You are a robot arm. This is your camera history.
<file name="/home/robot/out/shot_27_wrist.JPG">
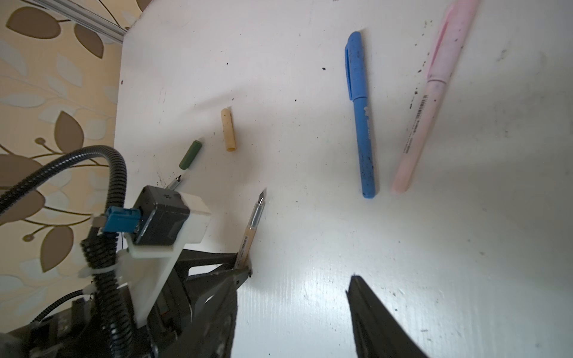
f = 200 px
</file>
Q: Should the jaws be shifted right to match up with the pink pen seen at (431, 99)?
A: yes
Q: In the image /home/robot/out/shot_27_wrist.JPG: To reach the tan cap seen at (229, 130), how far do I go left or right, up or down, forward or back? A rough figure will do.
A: 8 cm left, 1 cm up and 21 cm forward, relative to the hand.
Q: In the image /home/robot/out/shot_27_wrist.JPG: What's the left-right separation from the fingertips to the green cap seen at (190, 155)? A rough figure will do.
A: About 16 cm left, I think.
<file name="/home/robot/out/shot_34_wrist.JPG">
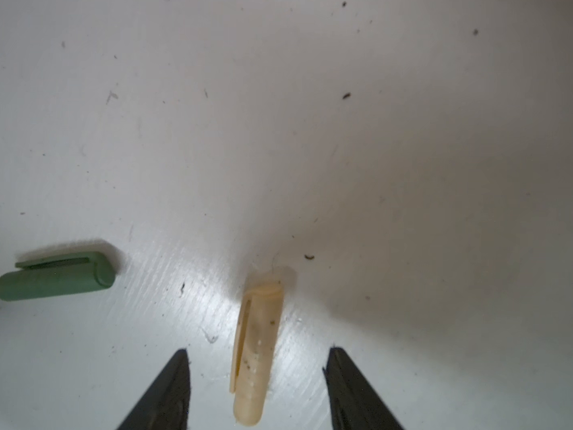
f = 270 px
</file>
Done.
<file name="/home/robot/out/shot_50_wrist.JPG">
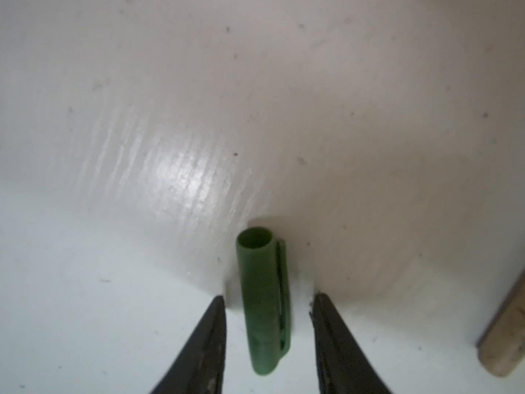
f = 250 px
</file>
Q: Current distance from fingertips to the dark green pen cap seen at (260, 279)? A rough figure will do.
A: Looks like 2 cm.
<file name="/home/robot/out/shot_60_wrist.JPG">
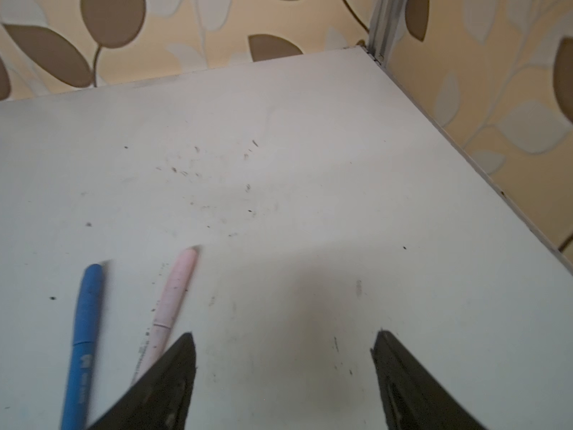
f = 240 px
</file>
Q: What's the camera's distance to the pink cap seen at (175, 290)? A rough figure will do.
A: 19 cm from the camera.
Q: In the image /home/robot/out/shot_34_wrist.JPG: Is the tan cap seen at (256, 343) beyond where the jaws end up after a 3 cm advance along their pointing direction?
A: no
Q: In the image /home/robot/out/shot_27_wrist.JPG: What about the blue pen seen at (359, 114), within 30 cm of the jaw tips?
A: yes
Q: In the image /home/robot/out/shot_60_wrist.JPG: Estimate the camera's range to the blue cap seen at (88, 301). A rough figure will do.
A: It's roughly 18 cm from the lens.
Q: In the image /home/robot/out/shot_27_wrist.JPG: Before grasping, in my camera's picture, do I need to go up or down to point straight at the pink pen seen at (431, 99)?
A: Needs to go up.
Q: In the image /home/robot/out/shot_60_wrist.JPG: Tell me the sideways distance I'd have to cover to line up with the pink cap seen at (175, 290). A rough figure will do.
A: That's 9 cm left.
